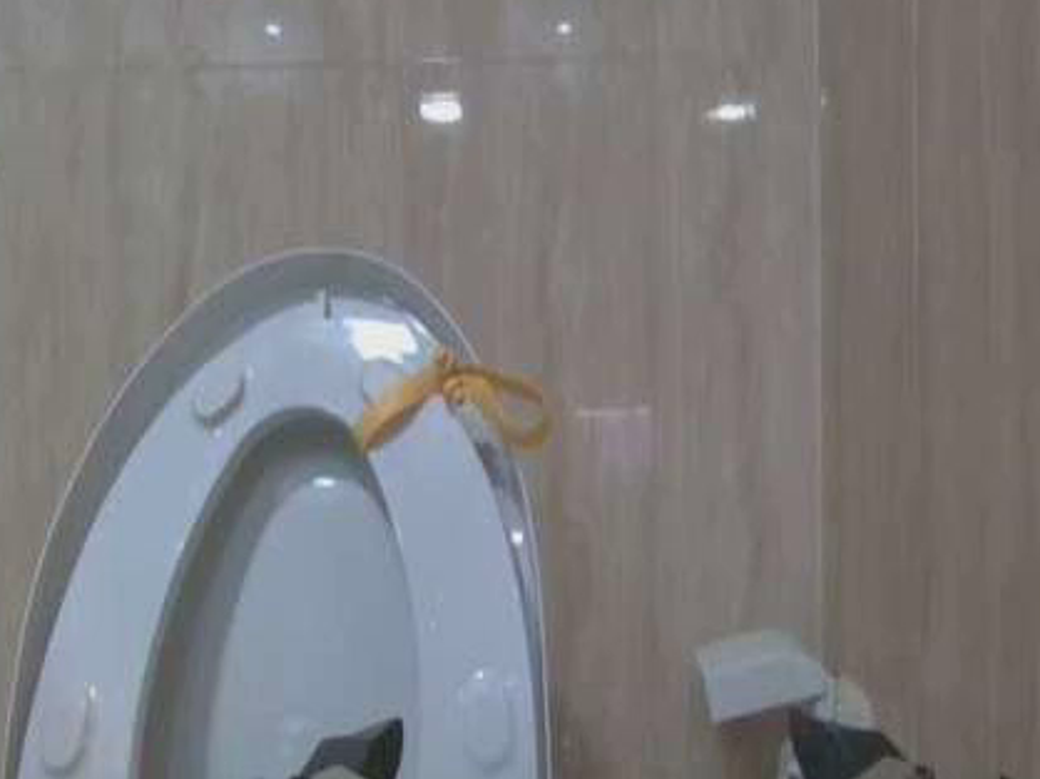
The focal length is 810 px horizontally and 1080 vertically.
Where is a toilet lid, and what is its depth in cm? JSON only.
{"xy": [260, 588], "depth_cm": 64.1}
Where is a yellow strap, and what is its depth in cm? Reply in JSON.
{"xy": [454, 382], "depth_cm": 61.6}
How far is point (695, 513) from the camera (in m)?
0.909
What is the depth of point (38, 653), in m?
0.593
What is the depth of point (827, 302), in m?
0.888
